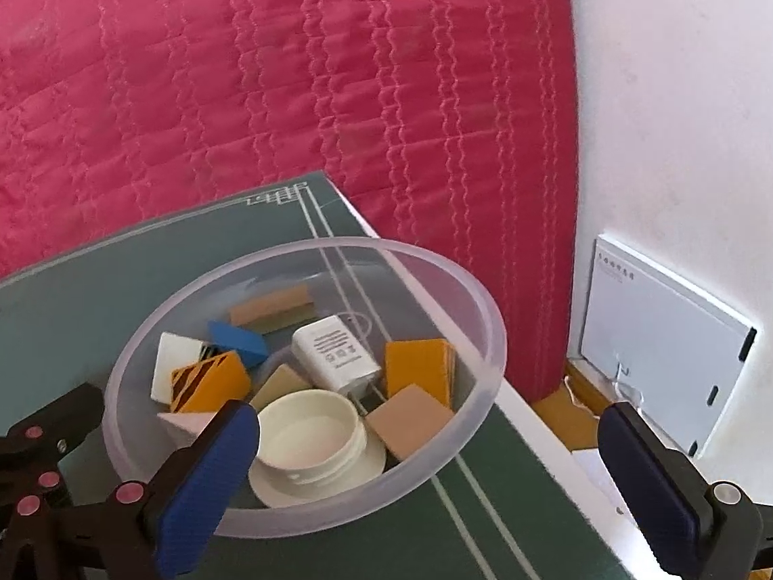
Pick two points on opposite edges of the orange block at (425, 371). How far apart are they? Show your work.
Physical size ~ 3.3 cm
Endpoints: (385, 370), (452, 373)
Size in the image = sqrt((452 - 385)**2 + (373 - 370)**2) = 67 px
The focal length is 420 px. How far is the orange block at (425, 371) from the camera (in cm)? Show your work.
Depth = focal length * physical size / size in the image = 420 * 3.3 / 67 = 20.7 cm
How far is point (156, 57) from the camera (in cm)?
43.1
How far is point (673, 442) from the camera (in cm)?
71.6
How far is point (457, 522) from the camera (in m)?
0.154
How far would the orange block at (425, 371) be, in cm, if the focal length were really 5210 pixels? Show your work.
Depth = focal length * physical size / size in the image = 5210 * 3.3 / 67 = 256.6 cm
